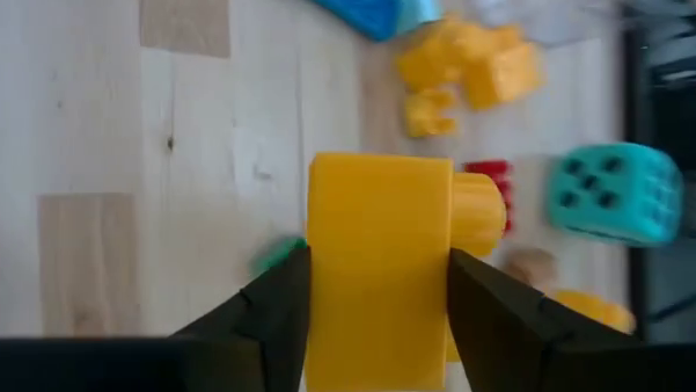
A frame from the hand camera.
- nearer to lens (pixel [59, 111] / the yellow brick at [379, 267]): the yellow brick at [379, 267]
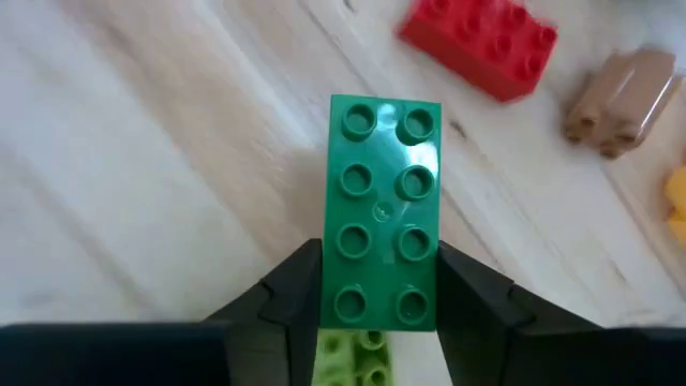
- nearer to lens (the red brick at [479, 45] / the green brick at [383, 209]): the green brick
